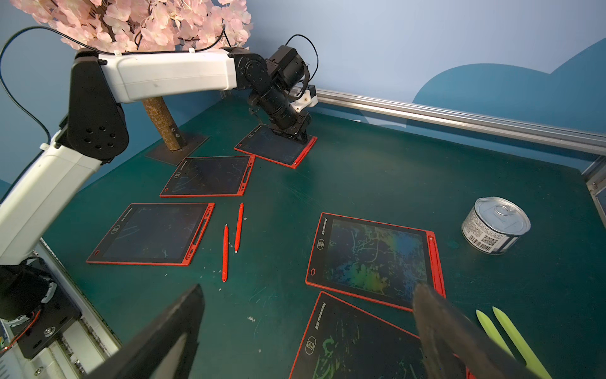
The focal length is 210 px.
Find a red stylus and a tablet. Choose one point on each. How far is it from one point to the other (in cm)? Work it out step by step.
Red stylus: at (226, 232), depth ≈ 46.0 cm
Tablet: at (156, 233), depth ≈ 47.1 cm
Difference in the image plane ≈ 15.9 cm
Depth difference = 47.1 − 46.0 = 1.1 cm
Total distance = √(difference in the image plane² + depth difference²) = √(15.9² + 1.1²) = 15.9 cm
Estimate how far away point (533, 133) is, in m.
0.487
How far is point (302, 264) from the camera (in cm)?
40.2
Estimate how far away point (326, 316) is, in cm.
33.9
